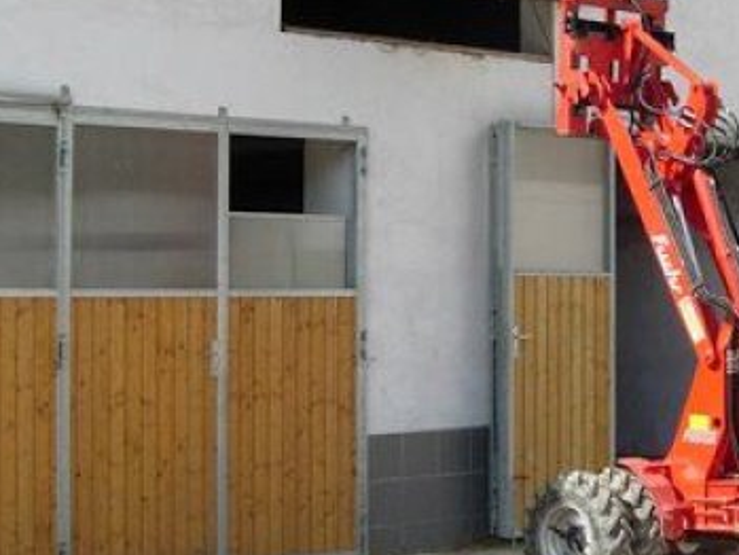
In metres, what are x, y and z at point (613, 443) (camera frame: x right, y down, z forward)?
(1.60, 1.10, 11.46)

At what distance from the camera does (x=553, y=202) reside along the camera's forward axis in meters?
11.4

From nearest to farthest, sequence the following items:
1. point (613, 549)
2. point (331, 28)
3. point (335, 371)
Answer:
point (613, 549) < point (335, 371) < point (331, 28)

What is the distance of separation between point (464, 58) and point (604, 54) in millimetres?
2207

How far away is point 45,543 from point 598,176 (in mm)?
4437

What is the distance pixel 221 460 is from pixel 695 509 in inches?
107

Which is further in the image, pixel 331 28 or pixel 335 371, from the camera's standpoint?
pixel 331 28

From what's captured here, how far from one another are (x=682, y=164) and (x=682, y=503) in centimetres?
172

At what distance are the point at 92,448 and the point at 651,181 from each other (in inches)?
128

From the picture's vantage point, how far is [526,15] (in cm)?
1179

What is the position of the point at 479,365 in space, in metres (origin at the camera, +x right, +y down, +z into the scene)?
(0.70, 0.56, 11.07)

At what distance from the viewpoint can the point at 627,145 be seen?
8816mm

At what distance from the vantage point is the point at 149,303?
9.66 metres

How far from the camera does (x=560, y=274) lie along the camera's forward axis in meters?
11.3

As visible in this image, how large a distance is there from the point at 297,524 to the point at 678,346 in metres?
4.37

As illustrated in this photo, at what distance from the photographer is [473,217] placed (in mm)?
11060

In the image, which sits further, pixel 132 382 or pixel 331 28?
pixel 331 28

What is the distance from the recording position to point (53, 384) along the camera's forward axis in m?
9.32

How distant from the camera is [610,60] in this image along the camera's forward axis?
8.95 meters

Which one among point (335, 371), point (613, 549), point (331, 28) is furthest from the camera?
point (331, 28)

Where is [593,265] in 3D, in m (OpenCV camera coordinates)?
(1.49, -0.07, 11.55)

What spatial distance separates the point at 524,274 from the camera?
11.1 metres

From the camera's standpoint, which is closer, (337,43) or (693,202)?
(693,202)
